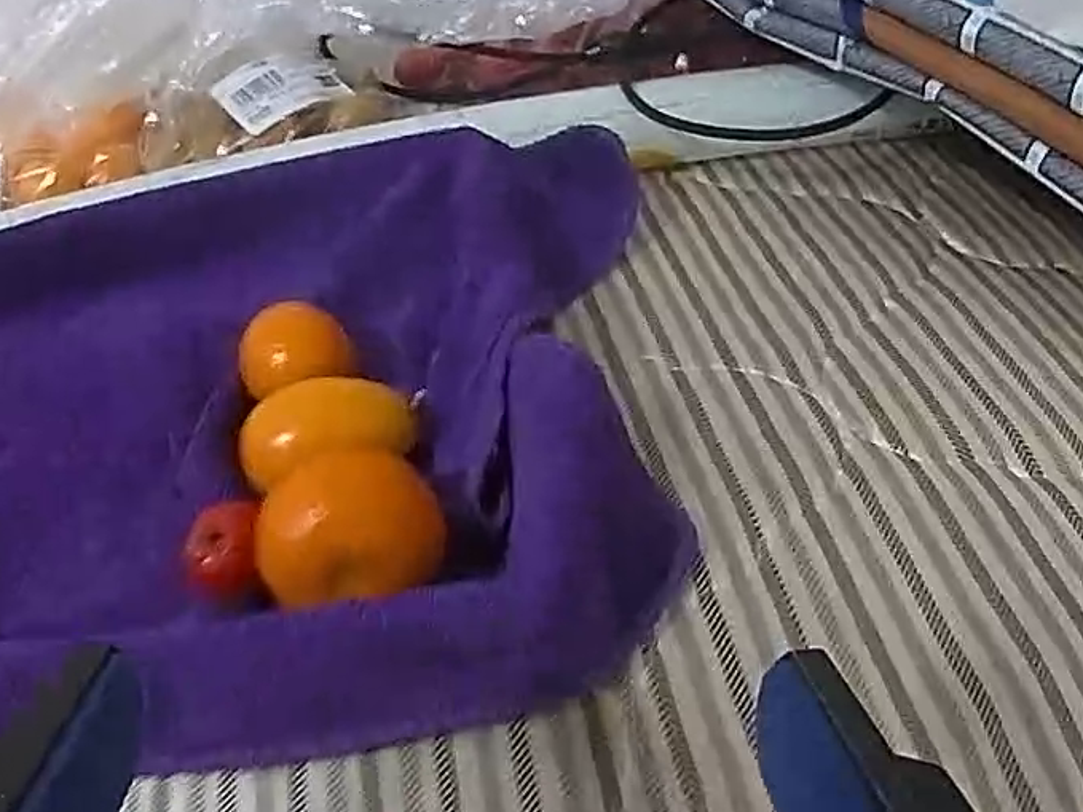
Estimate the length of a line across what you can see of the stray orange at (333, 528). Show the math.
Physical size ≈ 4.0 cm
Edge pixels: (256, 539), (441, 513)
Apparent size = √((441 - 256)² + (539 - 513)²) = 187 px
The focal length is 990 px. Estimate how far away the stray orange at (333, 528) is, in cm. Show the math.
Distance from the camera = focal length · physical size / apparent size = 990 · 4.0 / 187 = 21.2 cm
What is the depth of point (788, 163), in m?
0.355
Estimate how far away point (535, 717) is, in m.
0.198
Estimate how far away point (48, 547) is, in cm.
25.4
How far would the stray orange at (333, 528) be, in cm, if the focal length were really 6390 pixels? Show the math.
Distance from the camera = focal length · physical size / apparent size = 6390 · 4.0 / 187 = 136.7 cm
